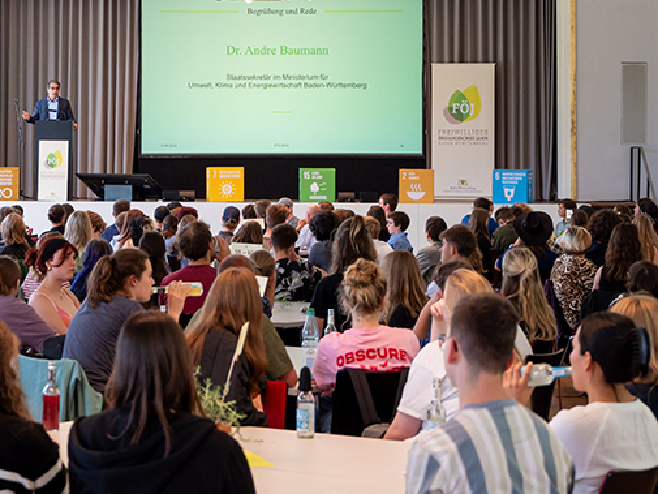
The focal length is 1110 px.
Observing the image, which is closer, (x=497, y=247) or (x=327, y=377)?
(x=327, y=377)

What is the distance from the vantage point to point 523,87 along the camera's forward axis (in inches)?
693

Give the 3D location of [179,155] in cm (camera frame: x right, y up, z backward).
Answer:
(-237, 145, -1739)

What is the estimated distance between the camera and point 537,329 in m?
6.10

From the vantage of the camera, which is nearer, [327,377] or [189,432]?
[189,432]

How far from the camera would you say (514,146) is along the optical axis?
17.6 meters

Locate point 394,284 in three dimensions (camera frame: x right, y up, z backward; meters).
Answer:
(0.32, -0.19, -5.60)

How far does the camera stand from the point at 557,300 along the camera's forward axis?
24.3ft

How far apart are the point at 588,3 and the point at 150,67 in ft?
22.1

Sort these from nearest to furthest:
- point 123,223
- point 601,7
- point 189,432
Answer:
point 189,432
point 123,223
point 601,7

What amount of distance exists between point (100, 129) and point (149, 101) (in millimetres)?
890

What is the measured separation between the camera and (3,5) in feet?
56.1

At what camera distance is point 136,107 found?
17.3 meters

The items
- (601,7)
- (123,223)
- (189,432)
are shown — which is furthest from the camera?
(601,7)

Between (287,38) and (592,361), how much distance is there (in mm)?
14717

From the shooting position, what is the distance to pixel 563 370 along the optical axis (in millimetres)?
2878

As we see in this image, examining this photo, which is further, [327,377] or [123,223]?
[123,223]

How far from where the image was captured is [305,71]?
56.8 ft

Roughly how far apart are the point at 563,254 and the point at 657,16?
10.7 meters

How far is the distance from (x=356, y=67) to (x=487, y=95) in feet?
6.83

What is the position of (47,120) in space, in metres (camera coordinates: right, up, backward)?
(-3.73, 1.68, -14.42)

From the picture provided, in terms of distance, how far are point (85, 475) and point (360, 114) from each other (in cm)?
1519

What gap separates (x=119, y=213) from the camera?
9650 millimetres
